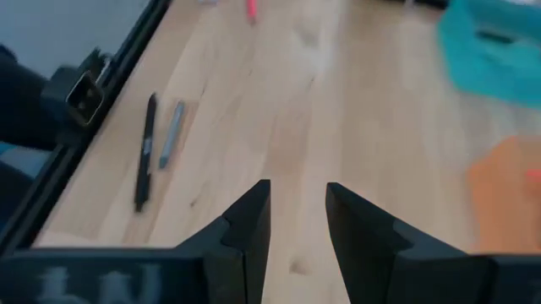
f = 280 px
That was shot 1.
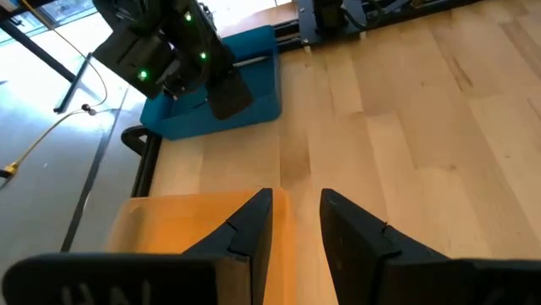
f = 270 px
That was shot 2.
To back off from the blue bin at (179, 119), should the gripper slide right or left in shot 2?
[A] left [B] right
B
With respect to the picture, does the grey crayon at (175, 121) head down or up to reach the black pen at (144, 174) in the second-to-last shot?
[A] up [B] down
B
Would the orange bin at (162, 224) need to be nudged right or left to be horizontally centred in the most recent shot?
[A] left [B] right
B
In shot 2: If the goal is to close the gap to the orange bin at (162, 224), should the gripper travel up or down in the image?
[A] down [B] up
A
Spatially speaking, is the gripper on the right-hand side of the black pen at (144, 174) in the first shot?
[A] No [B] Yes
B
